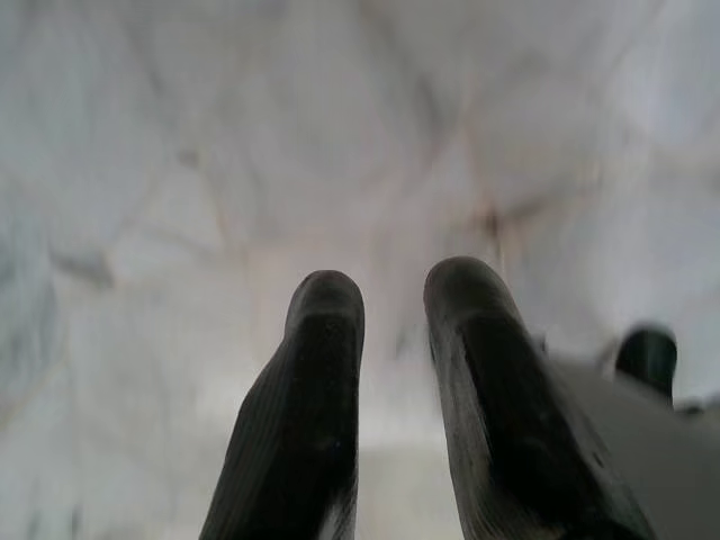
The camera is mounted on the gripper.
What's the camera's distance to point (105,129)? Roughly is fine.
78 cm.
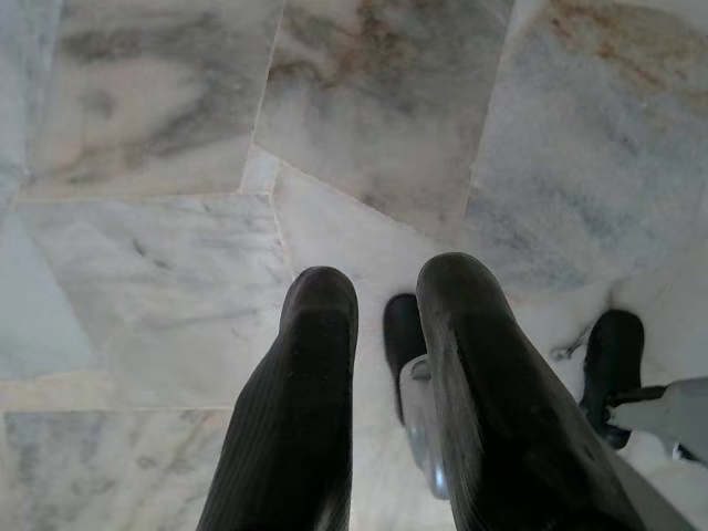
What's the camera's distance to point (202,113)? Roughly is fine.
63 cm.
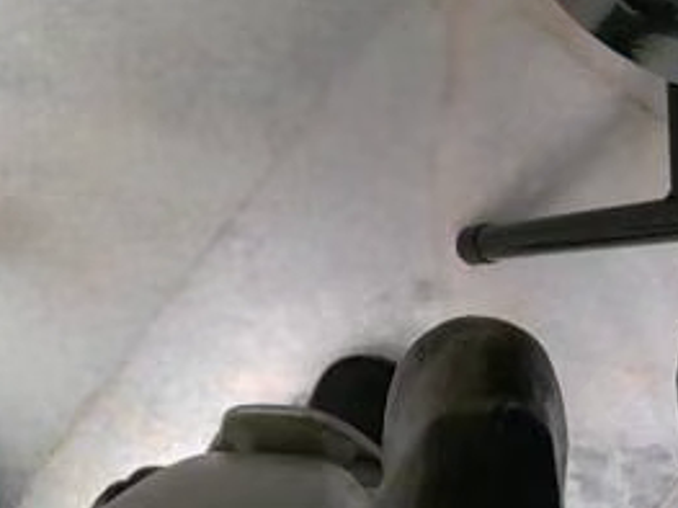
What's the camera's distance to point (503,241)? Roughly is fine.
58 cm.
